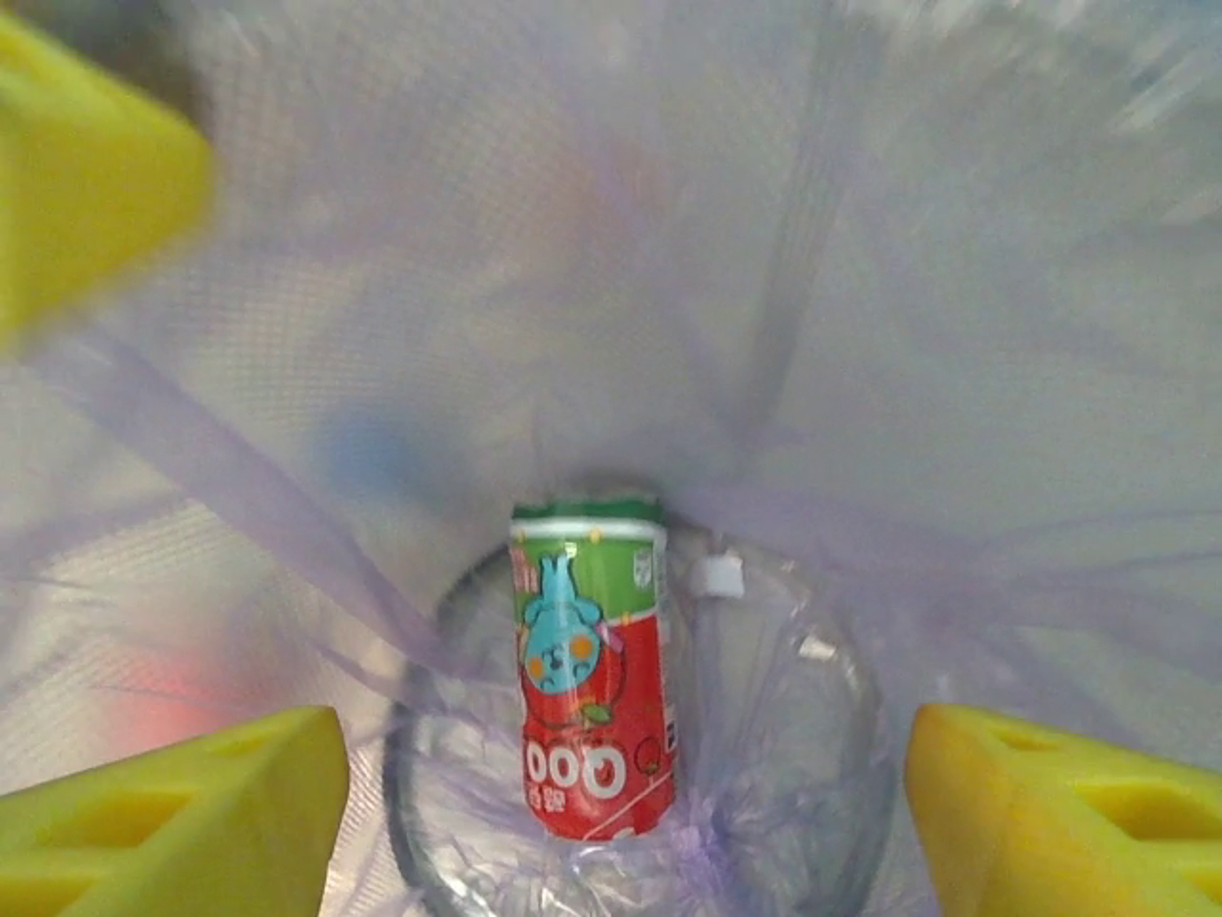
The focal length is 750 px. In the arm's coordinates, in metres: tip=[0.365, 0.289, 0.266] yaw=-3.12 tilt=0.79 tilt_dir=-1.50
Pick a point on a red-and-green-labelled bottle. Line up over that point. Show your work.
Red-and-green-labelled bottle: pixel (589, 669)
Where the gripper would land: (647, 728)
Offset right in the image: about -0.021 m
Offset up in the image: about 0.020 m
Image right, in the arm's axes = (cos(yaw), sin(yaw)) = (cos(-3.12), sin(-3.12)) = (-1.000, -0.022)
Image up, in the arm's axes = (-sin(yaw), cos(yaw)) = (0.022, -1.000)
Move = offset right * image right + offset up * image up = -0.021 * (-1.000, -0.022) + 0.020 * (0.022, -1.000) = (0.021, -0.020) m
New position = tip + move = (0.365, 0.289) + (0.021, -0.020) = (0.386, 0.269) m
Distance to move = sqrt(0.021^2 + (-0.020)^2) = 0.029 m
Already lined up (within 0.02 m)? 0.029 >= 0.02, so no
